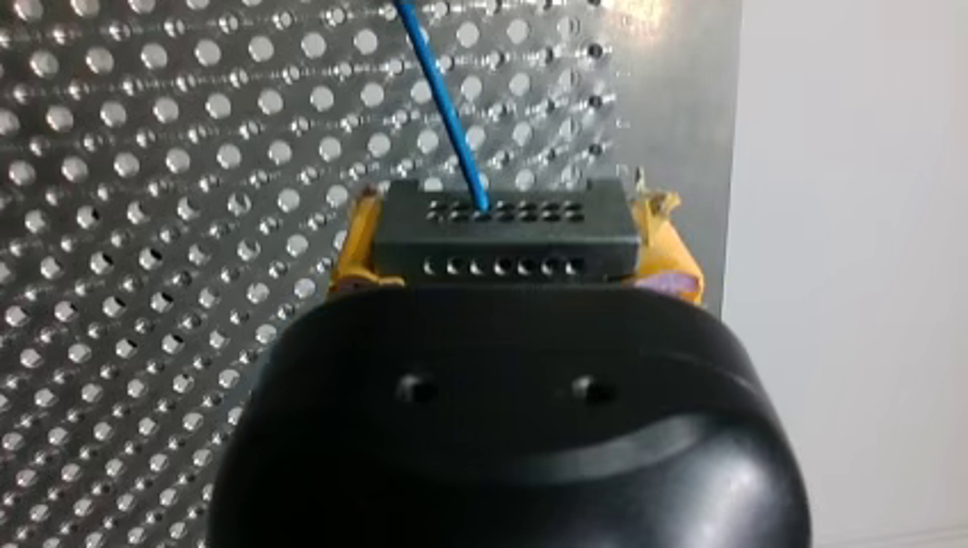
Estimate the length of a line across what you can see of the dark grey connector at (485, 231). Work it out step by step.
True span ≈ 4.2 cm
Edge pixels: (375, 231), (635, 231)
Span in pixels = 635 − 375 = 260 px
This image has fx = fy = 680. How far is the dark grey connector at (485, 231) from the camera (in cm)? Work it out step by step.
Distance = focal length × true span / span in pixels = 680 × 4.2 / 260 = 11.0 cm
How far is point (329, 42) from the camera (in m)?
0.267
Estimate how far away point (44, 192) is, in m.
0.275
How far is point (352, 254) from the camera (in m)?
0.114
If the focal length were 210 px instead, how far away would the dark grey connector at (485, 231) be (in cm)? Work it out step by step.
Distance = focal length × true span / span in pixels = 210 × 4.2 / 260 = 3.4 cm
